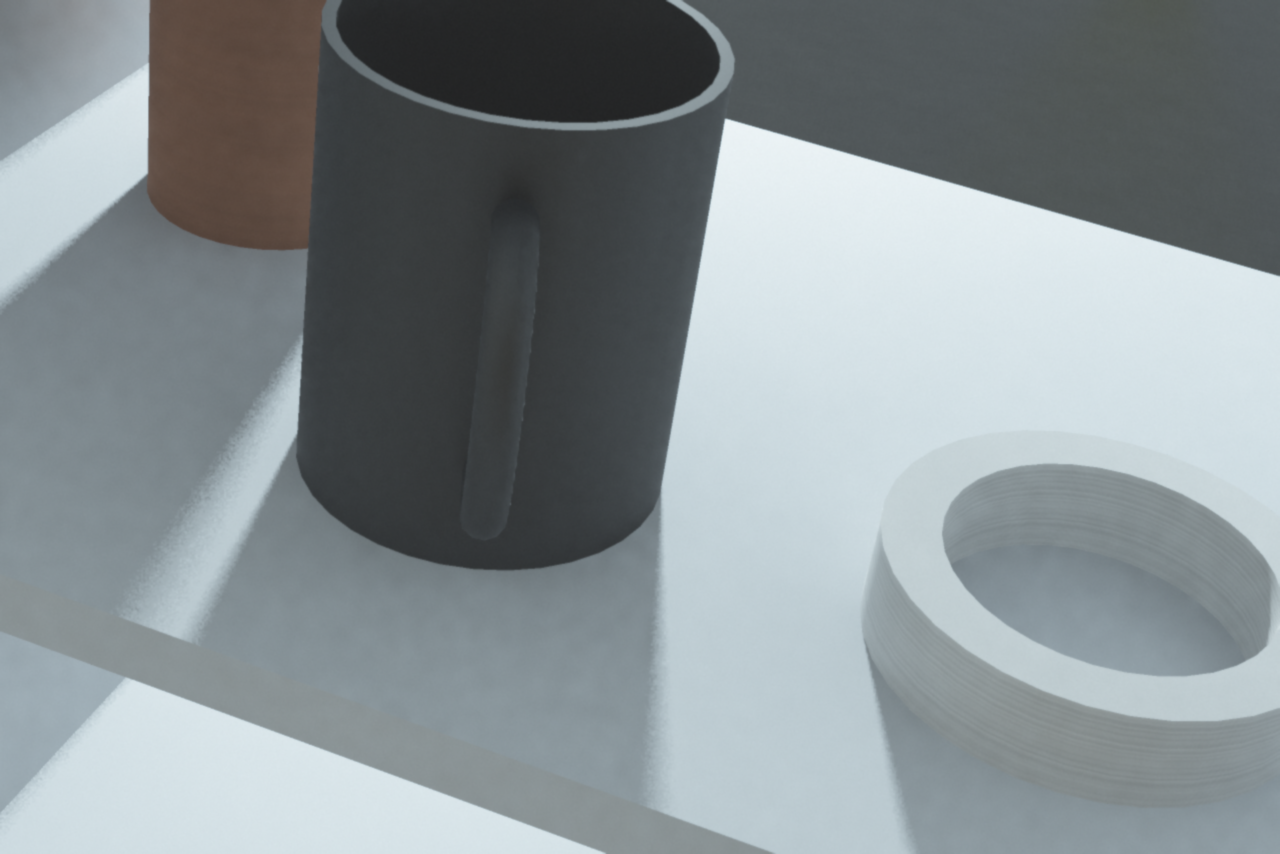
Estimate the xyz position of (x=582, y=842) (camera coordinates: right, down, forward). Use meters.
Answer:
(-0.012, 0.084, 0.443)

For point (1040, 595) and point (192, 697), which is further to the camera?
point (1040, 595)

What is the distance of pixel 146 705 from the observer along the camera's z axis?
79.0cm

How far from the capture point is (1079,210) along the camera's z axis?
2691mm

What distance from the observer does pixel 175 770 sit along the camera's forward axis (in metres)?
0.764

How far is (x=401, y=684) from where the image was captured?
45.2 cm

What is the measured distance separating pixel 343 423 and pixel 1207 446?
0.767 feet

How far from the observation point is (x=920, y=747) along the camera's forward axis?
45.8 cm

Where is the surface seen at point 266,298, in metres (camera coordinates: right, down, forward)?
(-0.098, -0.034, 0.571)

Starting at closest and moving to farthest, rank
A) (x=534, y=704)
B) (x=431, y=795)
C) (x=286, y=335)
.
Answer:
(x=534, y=704) → (x=286, y=335) → (x=431, y=795)

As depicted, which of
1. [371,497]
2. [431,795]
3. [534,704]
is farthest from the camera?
[431,795]

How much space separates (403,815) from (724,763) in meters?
0.338

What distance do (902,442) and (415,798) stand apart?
28.9cm

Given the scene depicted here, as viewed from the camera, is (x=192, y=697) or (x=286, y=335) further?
(x=286, y=335)

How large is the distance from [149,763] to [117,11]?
269 millimetres

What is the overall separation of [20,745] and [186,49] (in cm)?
28.2

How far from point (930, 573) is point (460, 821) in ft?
1.104

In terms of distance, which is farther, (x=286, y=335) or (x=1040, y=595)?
(x=286, y=335)

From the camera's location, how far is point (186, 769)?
766 mm

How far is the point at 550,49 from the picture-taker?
509 millimetres

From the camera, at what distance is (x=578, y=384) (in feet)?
1.527

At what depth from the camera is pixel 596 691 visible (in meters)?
0.459

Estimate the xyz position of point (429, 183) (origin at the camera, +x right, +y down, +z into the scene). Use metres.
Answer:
(-0.042, -0.049, 0.438)
